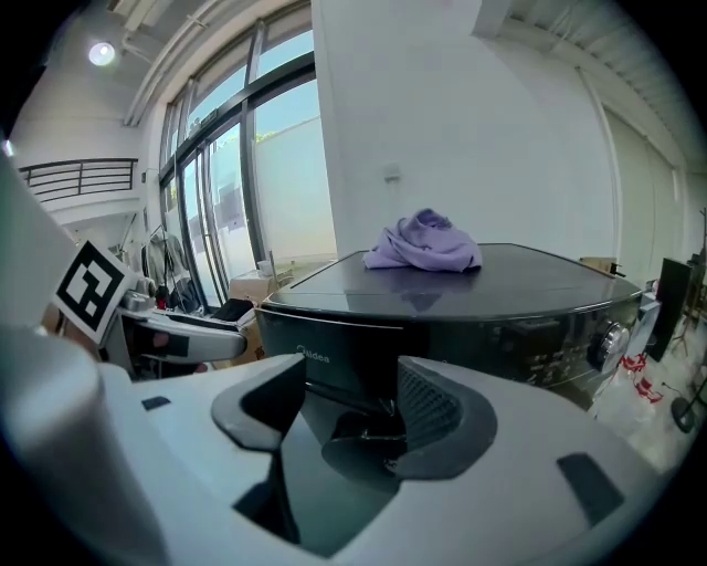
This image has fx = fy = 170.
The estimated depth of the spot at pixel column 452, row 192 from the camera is 75 centimeters.
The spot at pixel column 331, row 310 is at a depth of 18 centimeters.
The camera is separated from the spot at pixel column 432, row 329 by 13 centimeters.
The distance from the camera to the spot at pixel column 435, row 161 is 73 centimeters.
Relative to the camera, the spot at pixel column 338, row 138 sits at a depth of 80 centimeters.
